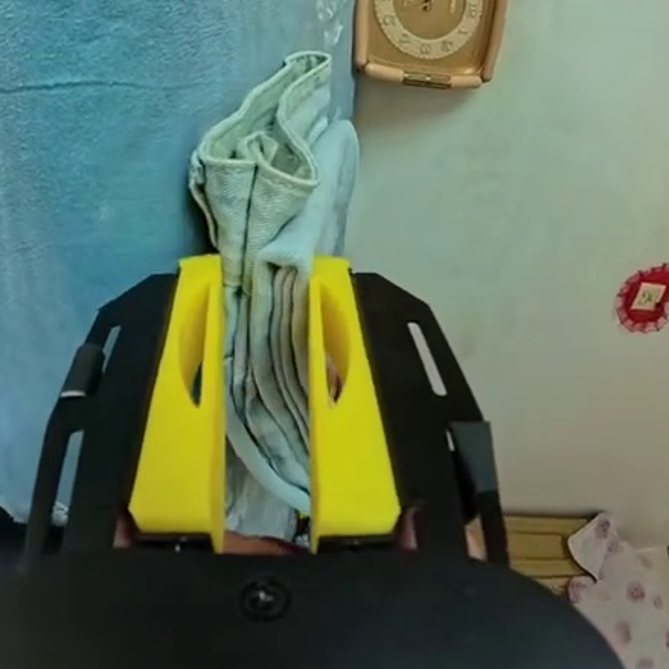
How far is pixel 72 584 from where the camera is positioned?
47 millimetres

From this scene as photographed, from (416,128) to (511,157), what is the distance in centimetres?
29.0

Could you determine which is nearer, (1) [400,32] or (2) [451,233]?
(1) [400,32]

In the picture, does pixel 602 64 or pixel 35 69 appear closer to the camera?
pixel 35 69

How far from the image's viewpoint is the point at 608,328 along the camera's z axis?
4.727ft

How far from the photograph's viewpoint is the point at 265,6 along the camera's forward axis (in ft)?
0.81

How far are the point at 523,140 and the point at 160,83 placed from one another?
119.5 cm

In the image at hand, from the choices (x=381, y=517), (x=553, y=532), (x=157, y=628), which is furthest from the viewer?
(x=553, y=532)

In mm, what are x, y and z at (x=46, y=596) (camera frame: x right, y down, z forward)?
(-37, 38, 45)

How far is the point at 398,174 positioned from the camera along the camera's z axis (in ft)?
3.87

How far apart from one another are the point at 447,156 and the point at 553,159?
0.32 metres

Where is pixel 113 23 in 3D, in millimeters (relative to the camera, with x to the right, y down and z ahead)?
(-78, -113, 115)

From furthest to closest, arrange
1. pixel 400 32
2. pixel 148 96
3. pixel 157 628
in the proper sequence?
pixel 400 32, pixel 148 96, pixel 157 628

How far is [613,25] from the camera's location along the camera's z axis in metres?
0.83

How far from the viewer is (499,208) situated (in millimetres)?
1220

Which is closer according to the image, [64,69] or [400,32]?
[64,69]

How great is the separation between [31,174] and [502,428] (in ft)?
6.49

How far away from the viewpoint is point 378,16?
786 millimetres

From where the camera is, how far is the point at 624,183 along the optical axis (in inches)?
43.65

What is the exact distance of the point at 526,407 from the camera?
174.9 centimetres

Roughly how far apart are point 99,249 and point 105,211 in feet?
0.06

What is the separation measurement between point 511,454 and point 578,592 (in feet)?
3.10

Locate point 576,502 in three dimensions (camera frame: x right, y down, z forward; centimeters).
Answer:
(140.8, 97.9, 220.2)
